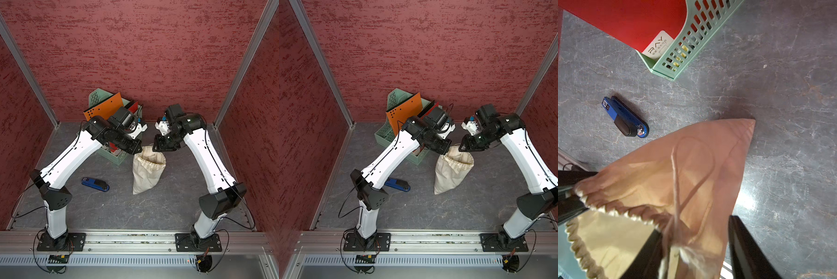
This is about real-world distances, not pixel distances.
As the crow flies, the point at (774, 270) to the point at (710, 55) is 37 centimetres.
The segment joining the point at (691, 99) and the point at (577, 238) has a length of 31 centimetres.
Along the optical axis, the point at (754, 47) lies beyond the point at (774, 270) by 25 centimetres.
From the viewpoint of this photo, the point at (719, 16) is 31 centimetres away.
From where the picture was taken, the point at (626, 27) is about 24 centimetres away.
